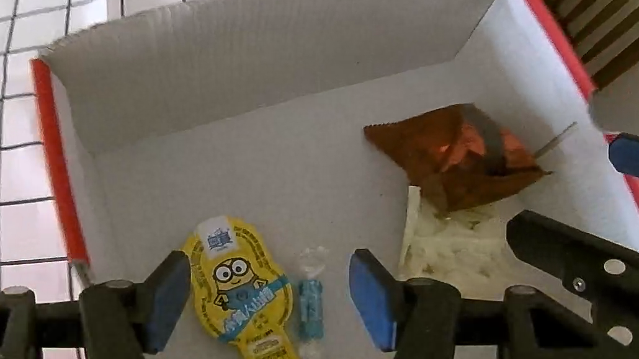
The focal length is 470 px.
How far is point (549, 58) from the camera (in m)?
0.239
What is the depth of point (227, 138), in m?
0.290
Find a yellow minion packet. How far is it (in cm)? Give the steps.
Location: (242, 295)
Edges: (198, 316), (292, 297)
Apparent size = √((292 − 198)² + (316 − 297)²) = 96 px
Real size ≈ 5.2 cm
Distance = focal length × real size ÷ apparent size = 470 × 5.2 ÷ 96 = 25.5 cm
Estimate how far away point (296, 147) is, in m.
0.294
